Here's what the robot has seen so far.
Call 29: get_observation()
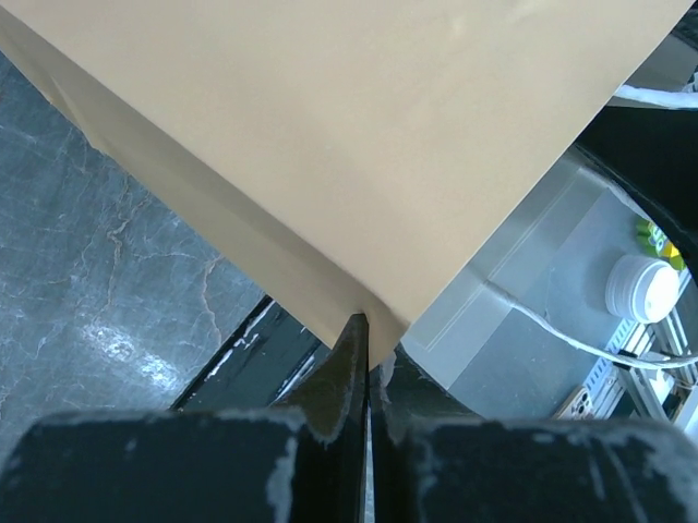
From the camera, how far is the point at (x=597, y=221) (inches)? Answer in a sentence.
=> Relative to the camera, the point at (x=597, y=221) sits at a depth of 23.5 inches.
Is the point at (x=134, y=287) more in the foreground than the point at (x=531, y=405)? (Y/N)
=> Y
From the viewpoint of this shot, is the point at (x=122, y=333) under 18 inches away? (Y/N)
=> Y
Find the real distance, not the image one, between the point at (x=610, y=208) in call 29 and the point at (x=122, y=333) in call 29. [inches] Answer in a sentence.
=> The point at (x=610, y=208) in call 29 and the point at (x=122, y=333) in call 29 sit about 23.0 inches from each other.
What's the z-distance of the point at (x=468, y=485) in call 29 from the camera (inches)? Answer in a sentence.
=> Relative to the camera, the point at (x=468, y=485) in call 29 sits at a depth of 1.2 inches.
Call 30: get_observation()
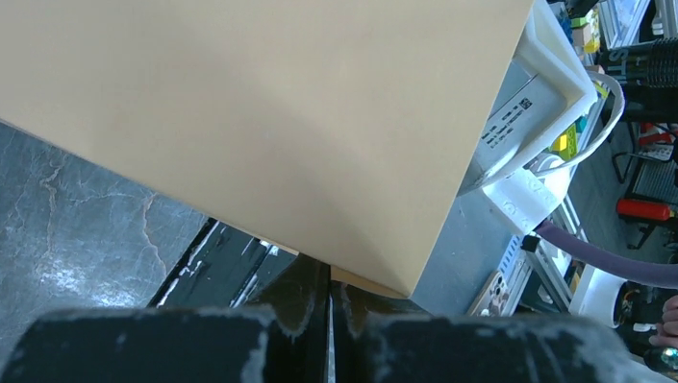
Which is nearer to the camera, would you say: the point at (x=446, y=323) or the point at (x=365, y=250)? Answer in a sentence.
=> Comparing the point at (x=446, y=323) and the point at (x=365, y=250), the smaller distance from the camera belongs to the point at (x=446, y=323).
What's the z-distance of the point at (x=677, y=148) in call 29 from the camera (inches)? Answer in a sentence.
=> The point at (x=677, y=148) in call 29 has a depth from the camera of 7.7 inches.
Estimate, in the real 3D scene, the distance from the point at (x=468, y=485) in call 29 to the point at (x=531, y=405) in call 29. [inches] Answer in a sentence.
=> The point at (x=468, y=485) in call 29 and the point at (x=531, y=405) in call 29 are 25.1 inches apart.
